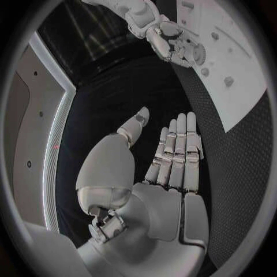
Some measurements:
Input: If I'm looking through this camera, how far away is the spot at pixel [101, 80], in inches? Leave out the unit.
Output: 43.8
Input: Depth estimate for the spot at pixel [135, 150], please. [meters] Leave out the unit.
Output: 0.665
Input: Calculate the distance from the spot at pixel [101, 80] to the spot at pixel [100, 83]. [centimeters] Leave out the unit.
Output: 5.8
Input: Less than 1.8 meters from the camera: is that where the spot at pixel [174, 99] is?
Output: yes
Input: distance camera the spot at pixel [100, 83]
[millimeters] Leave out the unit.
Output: 1097
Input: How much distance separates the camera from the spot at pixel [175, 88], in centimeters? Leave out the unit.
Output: 75.7
